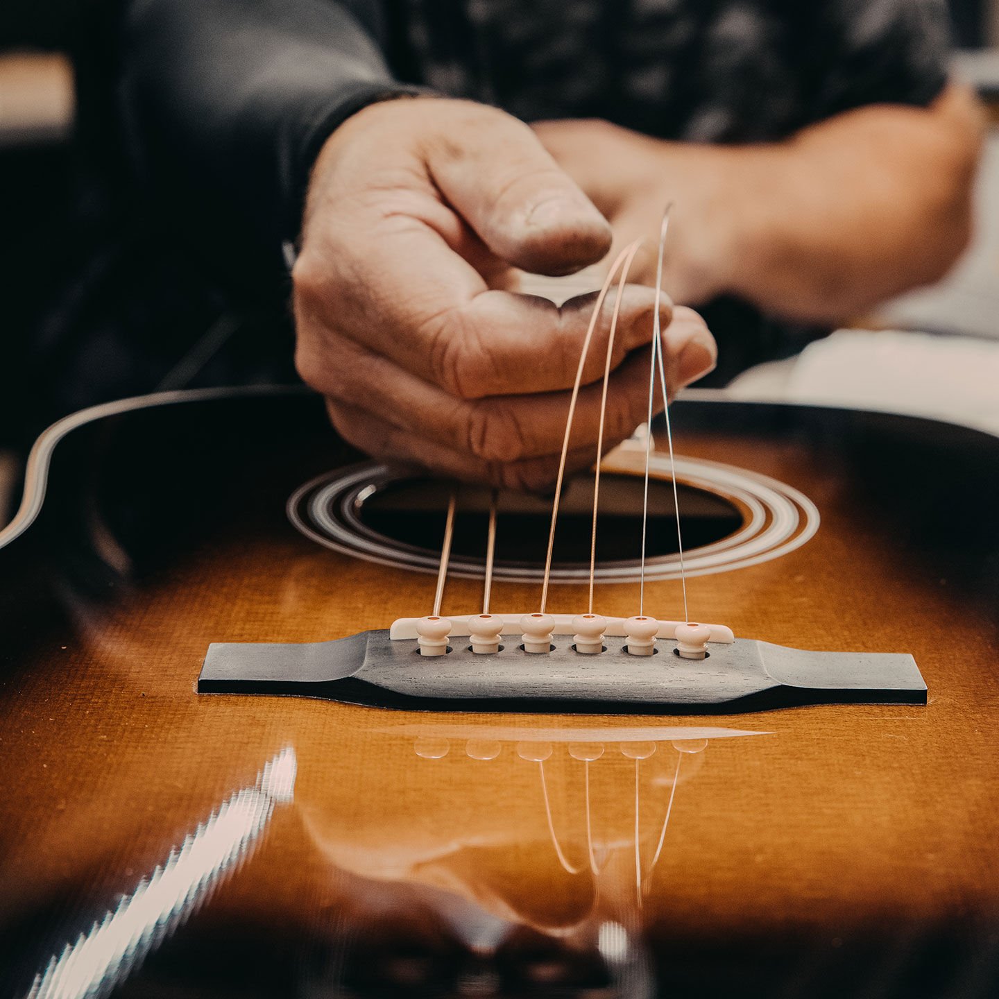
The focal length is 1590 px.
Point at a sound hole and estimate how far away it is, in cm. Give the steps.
Position in the image: (524, 519)
Endpoints: (288, 515), (815, 524)
Apparent span = √((815 − 288)² + (524 − 515)²) = 527 px
Actual span ≈ 13.5 cm
Distance from the camera = focal length × actual span / apparent span = 1590 × 13.5 / 527 = 40.7 cm
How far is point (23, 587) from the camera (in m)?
0.356
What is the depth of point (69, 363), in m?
0.581
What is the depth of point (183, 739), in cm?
29.5
